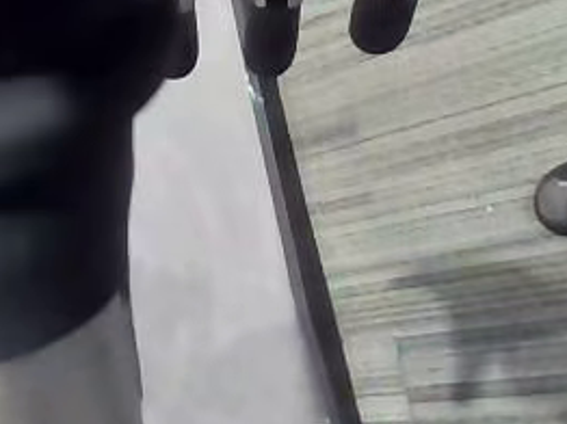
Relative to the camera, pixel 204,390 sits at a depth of 46.9 cm.
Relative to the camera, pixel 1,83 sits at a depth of 4.6 cm.
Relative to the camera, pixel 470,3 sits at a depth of 65.2 cm.
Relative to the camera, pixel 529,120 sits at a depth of 63.2 cm.
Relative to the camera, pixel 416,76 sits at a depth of 66.9 cm.
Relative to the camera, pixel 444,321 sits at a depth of 65.6 cm.
